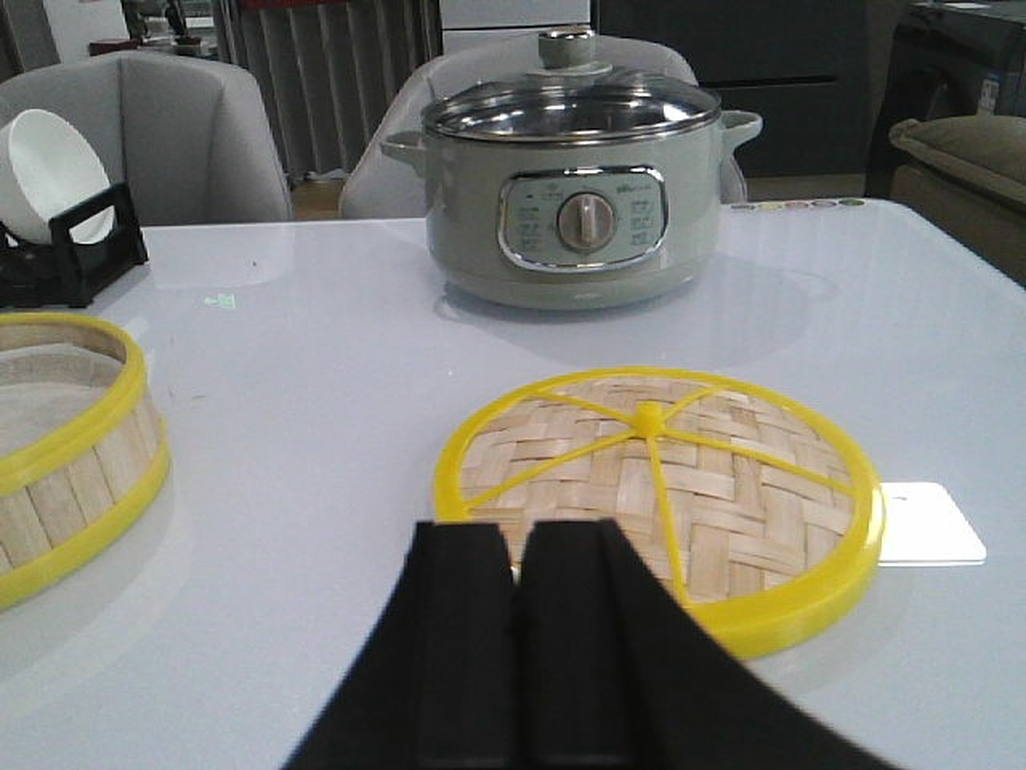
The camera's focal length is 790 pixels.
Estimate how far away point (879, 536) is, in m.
0.348
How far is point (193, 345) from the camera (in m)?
0.607
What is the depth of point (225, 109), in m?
0.949
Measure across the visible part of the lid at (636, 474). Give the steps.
Actual size: about 21.5 cm
Edge pixels: (483, 410), (872, 572)
Size in pixels = sqrt((872 - 483)^2 + (572 - 410)^2) = 421 px
